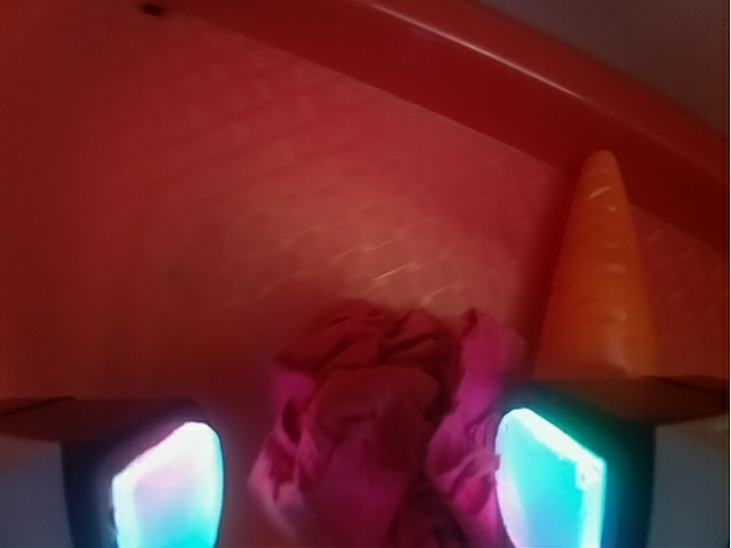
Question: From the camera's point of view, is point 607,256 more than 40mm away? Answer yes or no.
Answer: yes

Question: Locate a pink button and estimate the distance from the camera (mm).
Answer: The camera can't see the pink button from here.

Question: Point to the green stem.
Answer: No green stem in view, so I can't say.

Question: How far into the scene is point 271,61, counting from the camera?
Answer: Depth: 91mm.

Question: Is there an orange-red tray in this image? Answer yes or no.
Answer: yes

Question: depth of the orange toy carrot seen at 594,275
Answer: Roughly 79mm from the viewpoint.

